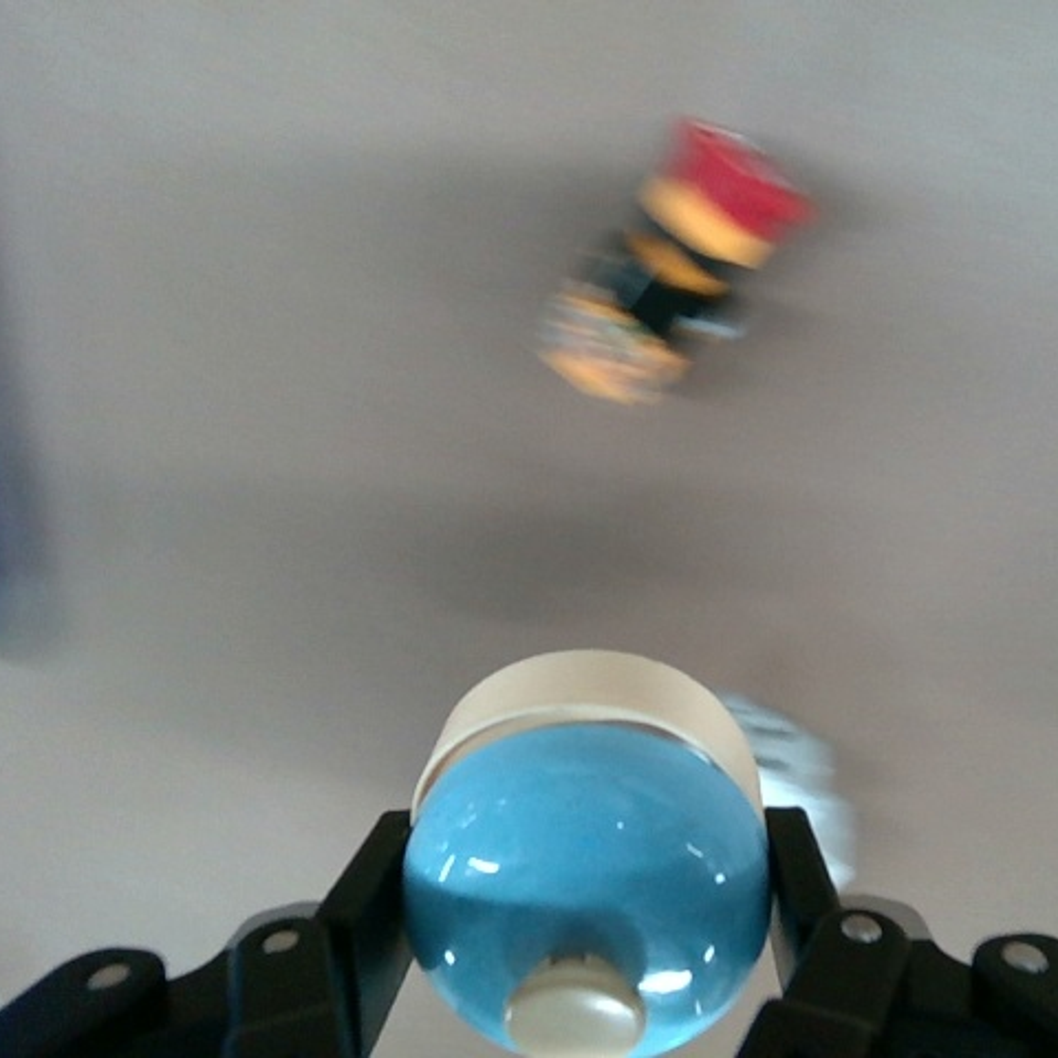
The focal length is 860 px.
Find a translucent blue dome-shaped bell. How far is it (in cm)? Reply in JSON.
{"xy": [587, 887], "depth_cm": 11.6}
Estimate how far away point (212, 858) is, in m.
0.423
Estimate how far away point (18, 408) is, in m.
0.338
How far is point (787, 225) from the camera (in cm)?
25.1
